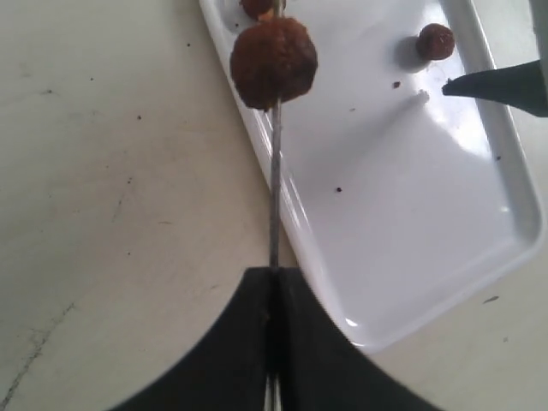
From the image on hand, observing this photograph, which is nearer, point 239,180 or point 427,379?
point 239,180

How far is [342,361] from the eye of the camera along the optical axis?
73mm

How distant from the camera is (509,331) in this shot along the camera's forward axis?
12.47 inches

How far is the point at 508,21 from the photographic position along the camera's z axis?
33.4cm

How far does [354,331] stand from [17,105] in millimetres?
232

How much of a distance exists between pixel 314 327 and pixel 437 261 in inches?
9.41

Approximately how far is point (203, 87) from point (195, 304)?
0.125 meters

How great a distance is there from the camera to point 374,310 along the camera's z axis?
0.277 metres

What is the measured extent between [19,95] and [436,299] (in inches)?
11.14

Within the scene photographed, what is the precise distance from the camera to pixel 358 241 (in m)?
0.276

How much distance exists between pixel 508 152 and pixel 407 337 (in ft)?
0.517

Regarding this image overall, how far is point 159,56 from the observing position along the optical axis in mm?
241

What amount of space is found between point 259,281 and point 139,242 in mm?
145

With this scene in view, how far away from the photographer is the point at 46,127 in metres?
0.220

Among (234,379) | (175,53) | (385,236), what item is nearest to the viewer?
(234,379)

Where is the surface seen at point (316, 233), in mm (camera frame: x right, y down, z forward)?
(28, 30, 266)

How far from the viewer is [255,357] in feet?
0.240

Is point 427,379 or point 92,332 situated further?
point 427,379

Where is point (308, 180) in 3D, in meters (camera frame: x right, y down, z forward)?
(0.023, -0.004, 0.267)

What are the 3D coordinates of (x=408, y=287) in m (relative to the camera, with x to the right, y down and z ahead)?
(0.092, 0.069, 0.287)

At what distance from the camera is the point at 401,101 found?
29.3cm

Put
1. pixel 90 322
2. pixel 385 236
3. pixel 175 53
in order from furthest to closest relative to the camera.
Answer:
1. pixel 385 236
2. pixel 175 53
3. pixel 90 322

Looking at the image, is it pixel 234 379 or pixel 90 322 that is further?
pixel 90 322
